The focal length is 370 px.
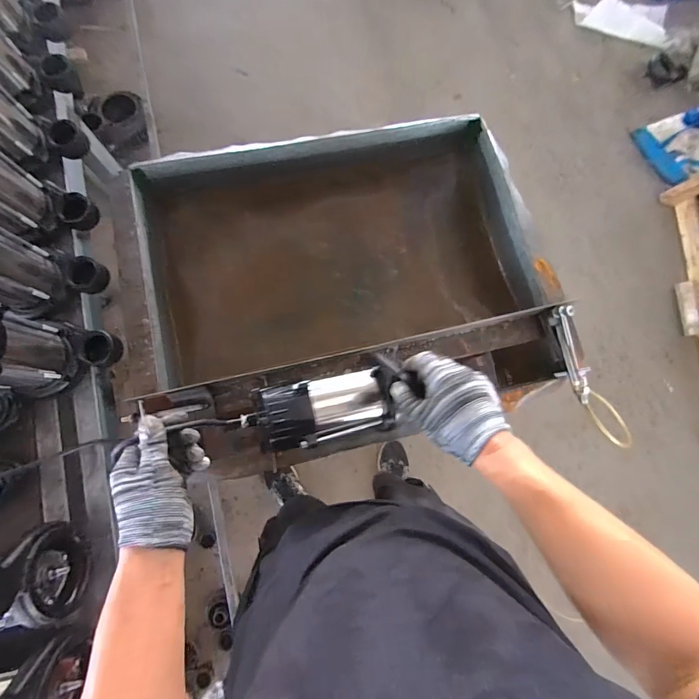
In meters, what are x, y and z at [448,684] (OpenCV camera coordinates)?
(0.058, 0.196, 0.214)

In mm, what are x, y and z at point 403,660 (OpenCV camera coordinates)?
(35, 201, 236)

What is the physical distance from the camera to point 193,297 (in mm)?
761

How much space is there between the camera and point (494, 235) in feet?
2.551

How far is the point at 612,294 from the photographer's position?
1485 millimetres

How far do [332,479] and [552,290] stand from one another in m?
0.935

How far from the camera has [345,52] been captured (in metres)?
1.604

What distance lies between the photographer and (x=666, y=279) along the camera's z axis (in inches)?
59.53

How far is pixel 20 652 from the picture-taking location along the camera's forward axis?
461 mm

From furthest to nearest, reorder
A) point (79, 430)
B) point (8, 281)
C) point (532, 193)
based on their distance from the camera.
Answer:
point (532, 193)
point (79, 430)
point (8, 281)

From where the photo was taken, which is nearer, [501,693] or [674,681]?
[501,693]

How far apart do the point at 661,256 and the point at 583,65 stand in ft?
2.988

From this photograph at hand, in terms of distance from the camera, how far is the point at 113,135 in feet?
4.420

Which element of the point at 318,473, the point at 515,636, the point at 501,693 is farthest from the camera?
the point at 318,473

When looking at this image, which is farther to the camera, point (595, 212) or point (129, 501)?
point (595, 212)

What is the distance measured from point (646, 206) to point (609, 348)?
2.168 feet

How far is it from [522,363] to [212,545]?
3.692ft

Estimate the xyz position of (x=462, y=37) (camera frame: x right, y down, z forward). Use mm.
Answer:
(465, -1281, 1501)

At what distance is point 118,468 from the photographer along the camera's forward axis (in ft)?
1.266

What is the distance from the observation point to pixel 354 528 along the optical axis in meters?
0.418

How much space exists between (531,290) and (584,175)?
123.8cm

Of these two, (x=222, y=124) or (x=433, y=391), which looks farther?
(x=222, y=124)

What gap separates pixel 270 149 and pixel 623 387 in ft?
4.976
